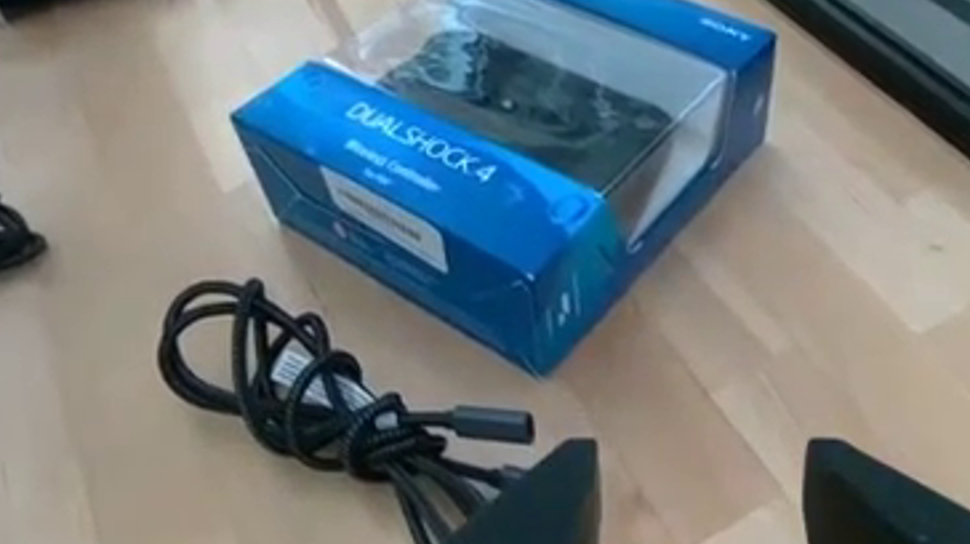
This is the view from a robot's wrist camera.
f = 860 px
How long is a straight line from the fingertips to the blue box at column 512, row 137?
approx 28.8 centimeters
